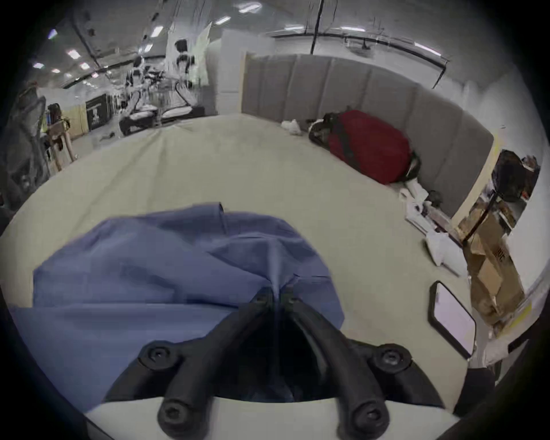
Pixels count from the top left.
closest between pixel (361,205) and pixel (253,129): Pixel (361,205)
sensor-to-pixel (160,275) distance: 12.4 centimetres
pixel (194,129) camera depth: 47.4 centimetres
